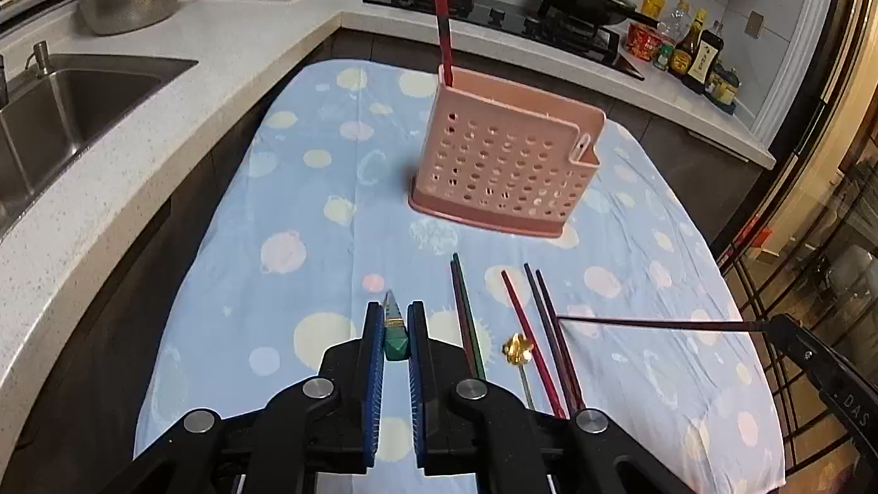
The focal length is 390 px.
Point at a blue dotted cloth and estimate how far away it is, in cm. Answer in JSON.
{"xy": [305, 244], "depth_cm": 35.9}
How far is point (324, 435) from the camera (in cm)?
6.5
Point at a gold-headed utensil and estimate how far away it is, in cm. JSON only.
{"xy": [517, 346], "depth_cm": 30.6}
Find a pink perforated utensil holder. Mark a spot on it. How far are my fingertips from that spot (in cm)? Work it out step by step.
Where the fingertips would meet: pixel (394, 312), depth ≈ 13.1 cm
Pink perforated utensil holder: pixel (504, 160), depth ≈ 36.5 cm
Ahead = object depth - fingertip depth = 36.5 - 13.1 = 23.4 cm
Right of the fingertips ≈ 10.6 cm
Down from the fingertips ≈ -8.3 cm
Distance = √(ahead² + right² + down²) = √(23.4² + 10.6² + (-8.3)²) = 27.0 cm
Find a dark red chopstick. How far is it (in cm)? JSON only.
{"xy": [647, 324], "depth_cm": 35.0}
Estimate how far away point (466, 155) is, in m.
0.367
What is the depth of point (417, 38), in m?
0.793
